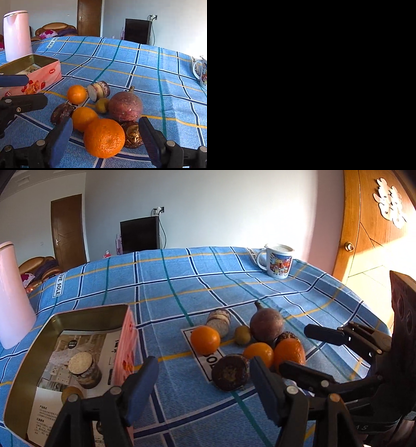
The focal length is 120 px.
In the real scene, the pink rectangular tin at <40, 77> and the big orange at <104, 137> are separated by 192 mm, point to point.
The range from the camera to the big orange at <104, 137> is 118 mm.
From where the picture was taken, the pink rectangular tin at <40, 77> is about 234 mm away.
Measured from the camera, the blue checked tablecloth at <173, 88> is 273 mm away.
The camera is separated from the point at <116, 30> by 2950 mm.
